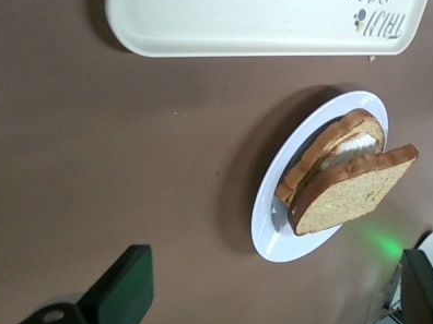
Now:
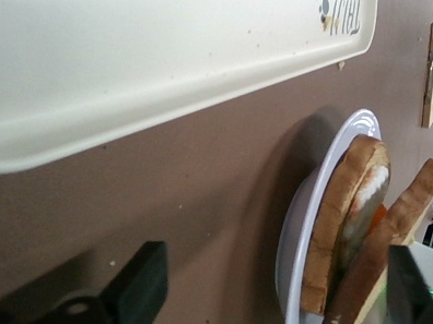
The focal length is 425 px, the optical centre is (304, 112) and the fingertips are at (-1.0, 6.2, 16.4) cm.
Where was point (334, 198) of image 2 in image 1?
[322, 140]
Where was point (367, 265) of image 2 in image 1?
[320, 183]
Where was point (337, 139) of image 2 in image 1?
[332, 101]
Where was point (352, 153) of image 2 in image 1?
[347, 118]
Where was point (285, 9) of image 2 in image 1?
[319, 12]
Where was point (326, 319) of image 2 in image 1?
[290, 209]
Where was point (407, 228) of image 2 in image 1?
[355, 173]
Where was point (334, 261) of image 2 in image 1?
[307, 177]
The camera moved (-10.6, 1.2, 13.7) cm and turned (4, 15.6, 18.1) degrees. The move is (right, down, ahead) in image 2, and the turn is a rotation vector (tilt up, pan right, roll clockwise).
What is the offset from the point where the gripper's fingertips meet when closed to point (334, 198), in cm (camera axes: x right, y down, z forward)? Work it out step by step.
In image 1: (322, 140)
Lens distortion: small
Without the rotation = (322, 140) rotated by (-4, -15.6, -18.1) degrees = (219, 182)
Shift in x = 219 − 334 = -115 px
Pixels from centre = 219 − 304 = -85 px
Depth = (focal length × move right − pixels from centre × move ahead) ÷ shift = (425 × (-10.6) − (-85) × 13.7) ÷ (-115) = (-4505 − (-1164.5)) ÷ (-115) = -3340.5 ÷ (-115) = 29.0 cm
Right of the camera = (x − centre x) × depth ÷ focal length = (334 − 304) × 29.0 ÷ 425 = 2.0 cm
Down from the camera = (y − centre y) × depth ÷ focal length = (198 − 112) × 29.0 ÷ 425 = 5.9 cm
Offset = (right, down, depth) − fingertips = (2.0, 5.9, 29.0) − (-1.0, 6.2, 16.4) = (3.0, -0.3, 12.6) cm
Would closing now pinch that exact spot? no
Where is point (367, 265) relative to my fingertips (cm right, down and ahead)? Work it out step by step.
In image 1: (320, 183)
Lens distortion: small
Without the rotation = (320, 183) rotated by (-4, -15.6, -18.1) degrees = (231, 225)
Shift in x = 231 − 367 = -136 px
Pixels from centre = 231 − 304 = -73 px
Depth = (focal length × move right − pixels from centre × move ahead) ÷ shift = (425 × (-10.6) − (-73) × 13.7) ÷ (-136) = (-4505 − (-1000.1)) ÷ (-136) = -3504.9 ÷ (-136) = 25.8 cm
Right of the camera = (x − centre x) × depth ÷ focal length = (367 − 304) × 25.8 ÷ 425 = 3.8 cm
Down from the camera = (y − centre y) × depth ÷ focal length = (265 − 112) × 25.8 ÷ 425 = 9.3 cm
Offset = (right, down, depth) − fingertips = (3.8, 9.3, 25.8) − (-1.0, 6.2, 16.4) = (4.8, 3.1, 9.4) cm
Would closing now pinch that exact spot? no
